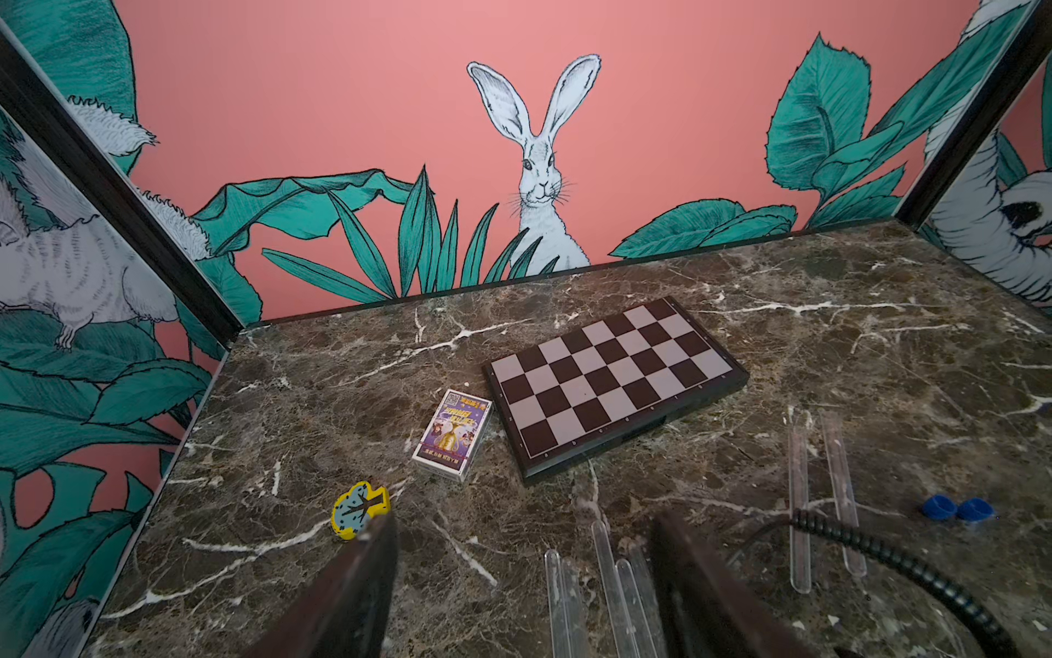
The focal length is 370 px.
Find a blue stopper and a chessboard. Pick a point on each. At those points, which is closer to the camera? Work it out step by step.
Blue stopper: pixel (940, 508), depth: about 32.6 cm
Chessboard: pixel (586, 389), depth: about 42.4 cm
Depths: 32.6 < 42.4
Closer to the camera: blue stopper
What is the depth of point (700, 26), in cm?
45.6
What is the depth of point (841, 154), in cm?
59.4
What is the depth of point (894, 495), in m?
0.353
